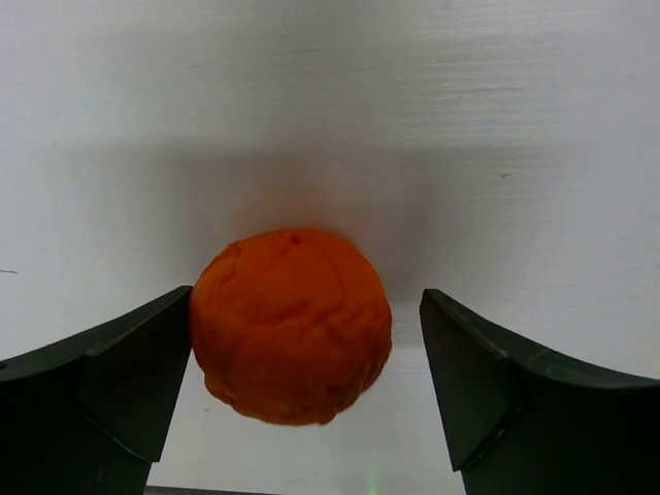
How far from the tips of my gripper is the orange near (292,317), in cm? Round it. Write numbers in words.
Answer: three centimetres
